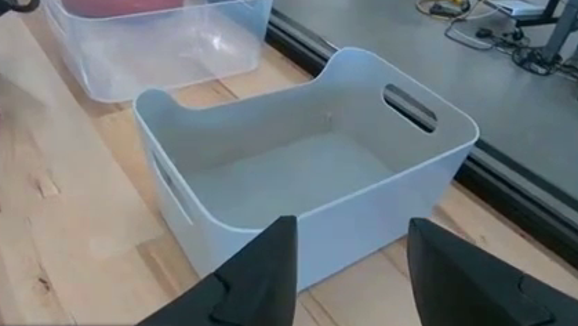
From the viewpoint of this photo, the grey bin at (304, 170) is 14 inches away.
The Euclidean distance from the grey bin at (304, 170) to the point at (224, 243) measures 6 inches.
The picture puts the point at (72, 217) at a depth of 12 inches.
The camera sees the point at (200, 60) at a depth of 17 inches.
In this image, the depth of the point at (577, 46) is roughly 114 inches.
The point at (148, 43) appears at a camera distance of 15 inches.
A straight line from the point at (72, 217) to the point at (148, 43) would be 7 inches long.
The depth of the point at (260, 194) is 13 inches.
